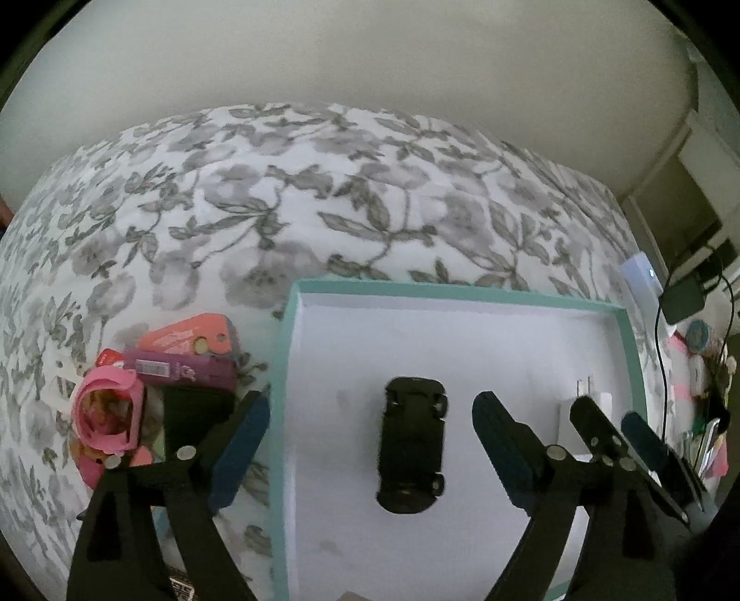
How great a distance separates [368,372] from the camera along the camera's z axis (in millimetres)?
176

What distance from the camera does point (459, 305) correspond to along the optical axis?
0.191 m

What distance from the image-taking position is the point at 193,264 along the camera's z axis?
19.6 cm

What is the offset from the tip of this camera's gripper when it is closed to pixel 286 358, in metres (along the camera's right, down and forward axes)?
(-0.045, -0.013, 0.021)

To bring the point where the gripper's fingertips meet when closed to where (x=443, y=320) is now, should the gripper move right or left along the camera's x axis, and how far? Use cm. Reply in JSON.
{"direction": "right", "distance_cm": 5.3}

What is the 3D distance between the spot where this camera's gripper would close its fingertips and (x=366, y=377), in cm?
4.4

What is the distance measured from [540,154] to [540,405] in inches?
16.92

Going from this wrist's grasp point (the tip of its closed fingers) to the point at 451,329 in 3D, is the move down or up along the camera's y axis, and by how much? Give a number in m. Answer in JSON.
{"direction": "up", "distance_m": 0.026}

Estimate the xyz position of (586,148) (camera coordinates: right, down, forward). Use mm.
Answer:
(384, -300, 323)

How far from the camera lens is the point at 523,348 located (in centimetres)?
19.4

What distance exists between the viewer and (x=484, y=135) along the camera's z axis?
32.2 cm

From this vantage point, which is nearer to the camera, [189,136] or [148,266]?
[148,266]

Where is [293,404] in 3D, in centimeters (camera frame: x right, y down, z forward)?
(-4.6, 5.2, 16.3)

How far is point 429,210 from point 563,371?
0.585 feet

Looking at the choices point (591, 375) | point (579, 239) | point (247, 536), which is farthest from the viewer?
point (579, 239)

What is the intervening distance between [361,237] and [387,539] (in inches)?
8.47

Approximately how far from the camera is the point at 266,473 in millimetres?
147

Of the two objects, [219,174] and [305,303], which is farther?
[219,174]

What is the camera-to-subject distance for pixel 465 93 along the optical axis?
12.02 inches

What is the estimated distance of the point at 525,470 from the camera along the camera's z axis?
6.3 cm

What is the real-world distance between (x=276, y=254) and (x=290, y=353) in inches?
3.28

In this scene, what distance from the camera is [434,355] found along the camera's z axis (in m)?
0.185

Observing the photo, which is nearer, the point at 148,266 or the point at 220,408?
the point at 220,408

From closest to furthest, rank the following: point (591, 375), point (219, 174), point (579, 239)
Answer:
point (591, 375) < point (219, 174) < point (579, 239)

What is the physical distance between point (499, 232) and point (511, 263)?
0.033 m

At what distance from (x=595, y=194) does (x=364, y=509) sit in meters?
0.514

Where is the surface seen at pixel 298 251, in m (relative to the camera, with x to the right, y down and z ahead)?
(-0.053, -0.050, 0.208)
